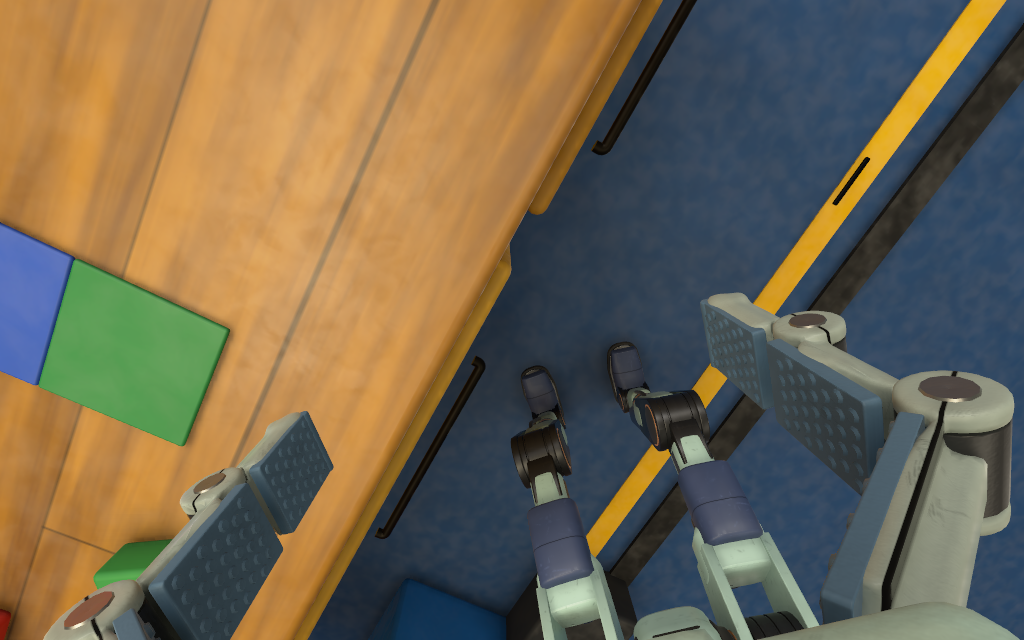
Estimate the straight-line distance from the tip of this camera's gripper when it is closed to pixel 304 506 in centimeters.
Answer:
7.5

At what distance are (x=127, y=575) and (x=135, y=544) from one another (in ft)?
0.136

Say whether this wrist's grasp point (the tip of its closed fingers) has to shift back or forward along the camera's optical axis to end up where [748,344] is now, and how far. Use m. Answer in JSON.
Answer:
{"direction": "back", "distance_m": 0.038}

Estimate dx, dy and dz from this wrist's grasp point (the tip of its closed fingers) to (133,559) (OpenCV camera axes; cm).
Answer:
(-35.4, 20.2, 28.7)

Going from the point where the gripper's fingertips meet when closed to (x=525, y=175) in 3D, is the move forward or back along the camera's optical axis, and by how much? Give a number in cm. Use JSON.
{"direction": "forward", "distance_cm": 21.5}

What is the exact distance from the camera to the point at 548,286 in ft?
4.250

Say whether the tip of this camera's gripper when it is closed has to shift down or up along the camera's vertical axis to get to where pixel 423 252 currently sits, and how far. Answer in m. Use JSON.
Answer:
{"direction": "up", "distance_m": 0.079}

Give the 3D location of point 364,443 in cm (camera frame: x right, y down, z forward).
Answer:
(-13.8, 11.6, 45.4)

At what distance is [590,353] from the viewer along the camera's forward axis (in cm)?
135.6

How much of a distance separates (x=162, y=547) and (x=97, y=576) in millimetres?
50

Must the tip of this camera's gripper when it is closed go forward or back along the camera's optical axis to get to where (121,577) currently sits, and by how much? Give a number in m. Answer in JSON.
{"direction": "forward", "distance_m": 0.272}

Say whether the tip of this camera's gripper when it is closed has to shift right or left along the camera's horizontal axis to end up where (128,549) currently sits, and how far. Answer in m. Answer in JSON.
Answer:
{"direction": "left", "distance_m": 0.370}

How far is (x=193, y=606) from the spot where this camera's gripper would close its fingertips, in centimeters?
10.1

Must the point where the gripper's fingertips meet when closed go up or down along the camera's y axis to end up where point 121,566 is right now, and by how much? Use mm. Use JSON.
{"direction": "down", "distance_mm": 204}

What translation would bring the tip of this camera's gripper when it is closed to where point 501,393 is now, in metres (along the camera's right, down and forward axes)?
(-0.029, 0.187, 1.220)

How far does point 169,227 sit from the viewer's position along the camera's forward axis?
0.391 metres

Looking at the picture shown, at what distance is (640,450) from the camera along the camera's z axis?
1.454 meters

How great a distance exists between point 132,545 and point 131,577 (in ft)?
0.144

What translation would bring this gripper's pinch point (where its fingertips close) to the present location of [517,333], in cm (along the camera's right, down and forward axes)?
(1.7, 1.4, 116.6)

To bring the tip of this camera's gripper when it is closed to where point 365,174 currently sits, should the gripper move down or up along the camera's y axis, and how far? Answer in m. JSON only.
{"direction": "up", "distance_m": 0.138}
